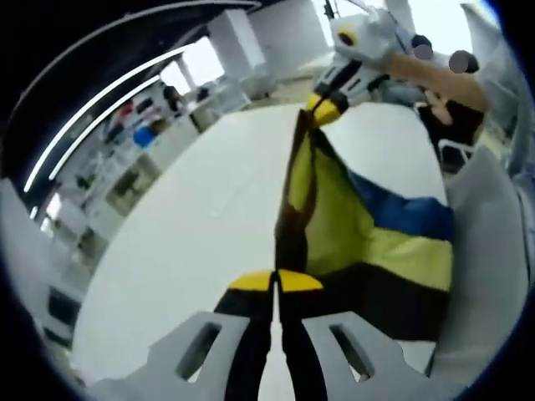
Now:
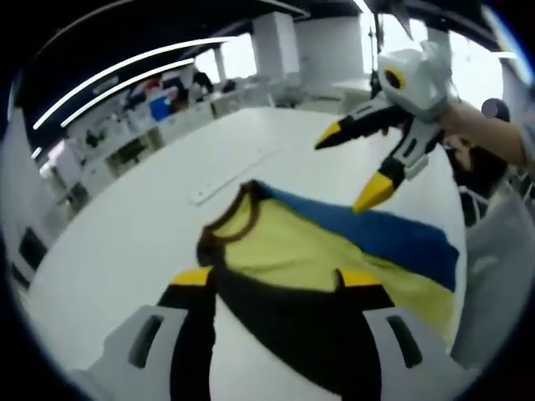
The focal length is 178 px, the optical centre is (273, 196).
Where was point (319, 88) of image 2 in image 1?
[289, 72]
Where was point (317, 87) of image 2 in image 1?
[286, 72]
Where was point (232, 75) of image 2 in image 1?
[201, 81]
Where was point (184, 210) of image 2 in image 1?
[208, 226]
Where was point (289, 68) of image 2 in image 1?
[255, 61]
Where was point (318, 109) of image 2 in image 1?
[292, 92]
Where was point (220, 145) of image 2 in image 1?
[217, 159]
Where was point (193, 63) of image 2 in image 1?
[159, 80]
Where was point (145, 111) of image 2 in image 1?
[129, 141]
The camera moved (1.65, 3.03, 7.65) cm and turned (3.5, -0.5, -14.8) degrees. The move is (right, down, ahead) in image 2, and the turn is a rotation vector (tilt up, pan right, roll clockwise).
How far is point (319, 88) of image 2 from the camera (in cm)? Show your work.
Same point in image 1: (289, 72)
Lens distortion: too large to triangulate
Estimated depth ≈ 426.4 cm
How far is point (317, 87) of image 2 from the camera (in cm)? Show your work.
Same point in image 1: (286, 72)
Lens distortion: too large to triangulate
Estimated depth ≈ 429.1 cm
